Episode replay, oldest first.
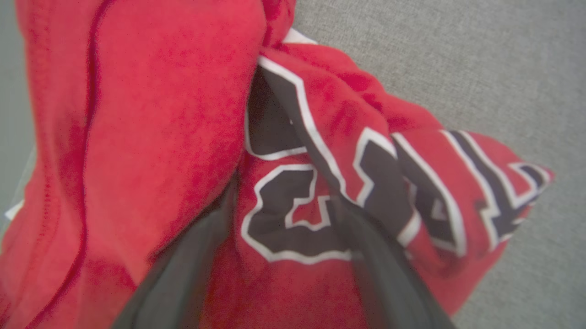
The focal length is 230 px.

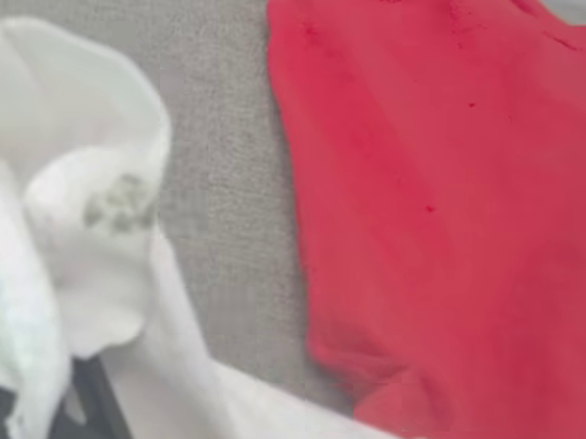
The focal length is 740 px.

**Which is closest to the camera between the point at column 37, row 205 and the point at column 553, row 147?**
point at column 37, row 205

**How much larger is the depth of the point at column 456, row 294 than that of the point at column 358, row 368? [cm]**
3.7

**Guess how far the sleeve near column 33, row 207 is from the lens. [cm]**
7.9

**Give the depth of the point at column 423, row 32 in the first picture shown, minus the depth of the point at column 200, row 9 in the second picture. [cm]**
-17.5

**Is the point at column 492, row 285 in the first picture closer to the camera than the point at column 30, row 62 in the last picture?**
Nope.

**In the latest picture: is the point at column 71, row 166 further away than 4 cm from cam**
Yep.

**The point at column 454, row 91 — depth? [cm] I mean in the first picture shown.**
11.3

